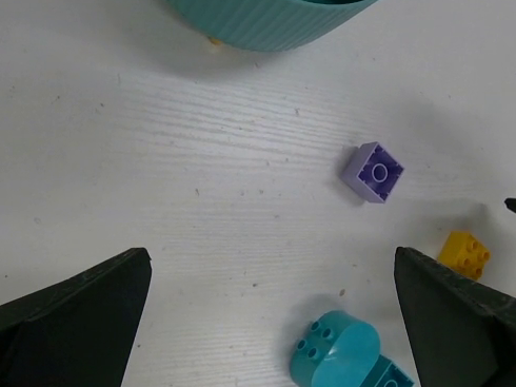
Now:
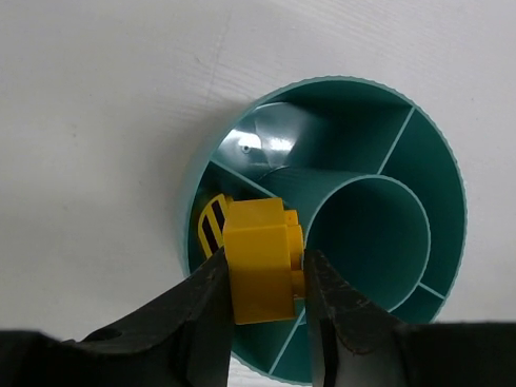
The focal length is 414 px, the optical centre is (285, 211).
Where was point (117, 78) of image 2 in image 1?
out of view
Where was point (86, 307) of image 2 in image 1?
[42, 37]
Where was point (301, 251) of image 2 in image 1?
on the gripper
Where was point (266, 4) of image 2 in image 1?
out of view
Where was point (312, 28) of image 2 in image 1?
out of view
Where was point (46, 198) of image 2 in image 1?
out of view
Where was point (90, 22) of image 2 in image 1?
out of view
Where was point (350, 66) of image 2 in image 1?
out of view
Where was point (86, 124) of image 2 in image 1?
out of view
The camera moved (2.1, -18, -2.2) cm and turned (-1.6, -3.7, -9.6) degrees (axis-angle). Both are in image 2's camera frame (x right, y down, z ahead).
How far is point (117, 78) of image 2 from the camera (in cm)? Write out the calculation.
In image 1: out of view, so can't triangulate
Depth: about 24.0 cm
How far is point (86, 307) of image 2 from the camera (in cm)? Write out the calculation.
In image 1: (42, 37)
Lens distortion: small
Without the rotation = (42, 37) rotated by (1.6, 3.7, 9.6) degrees = (106, -6)
Parallax in y = -6 - 307 = -313 px
Pixels from centre = -6 - 211 = -217 px
Depth = (focal length * move down - pixels from centre * move ahead) / parallax = (414 * (-18) - (-217) * (-2.2)) / (-313) = (-7452 - 477.4) / (-313) = -7929.4 / (-313) = 25.3 cm
